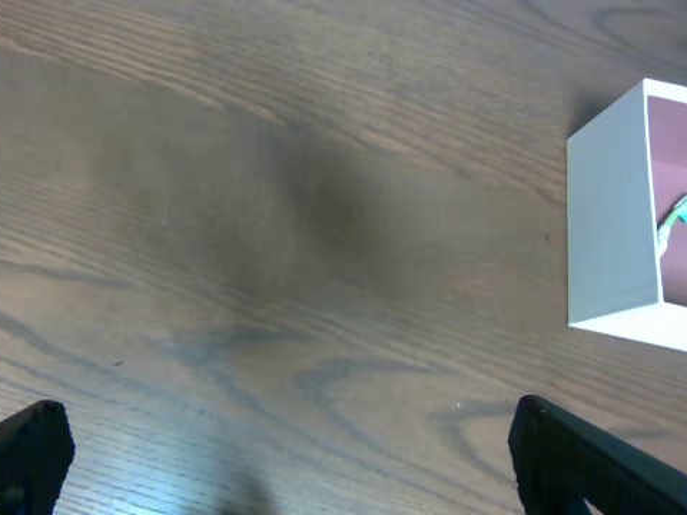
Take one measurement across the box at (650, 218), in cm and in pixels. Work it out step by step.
Actual span ≈ 21.3 cm
Edges: (650, 80), (650, 342)
Apparent span = 342 - 80 = 262 px
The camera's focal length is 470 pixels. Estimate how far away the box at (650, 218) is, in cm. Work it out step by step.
Distance = focal length × actual span / apparent span = 470 × 21.3 / 262 = 38.2 cm
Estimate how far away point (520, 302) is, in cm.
39.8
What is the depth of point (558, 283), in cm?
40.7
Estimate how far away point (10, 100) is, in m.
0.399
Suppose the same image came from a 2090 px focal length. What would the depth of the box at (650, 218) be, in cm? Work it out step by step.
Distance = focal length × actual span / apparent span = 2090 × 21.3 / 262 = 169.9 cm
